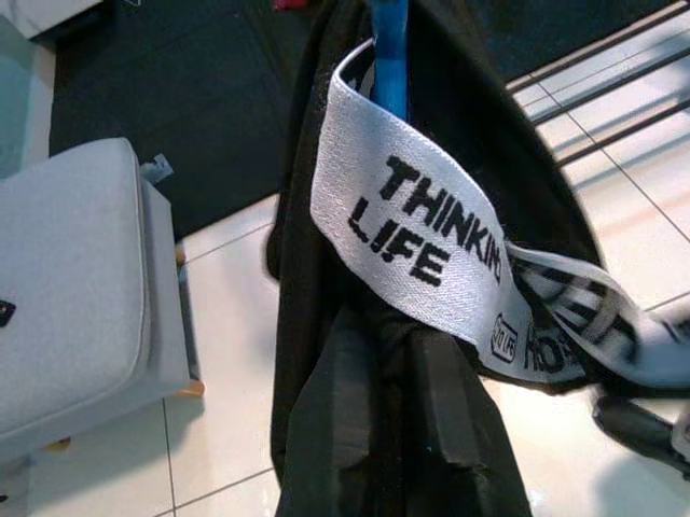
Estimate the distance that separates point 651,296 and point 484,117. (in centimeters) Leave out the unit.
79.2
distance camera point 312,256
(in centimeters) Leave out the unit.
9.4
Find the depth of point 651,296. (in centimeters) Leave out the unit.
74.1
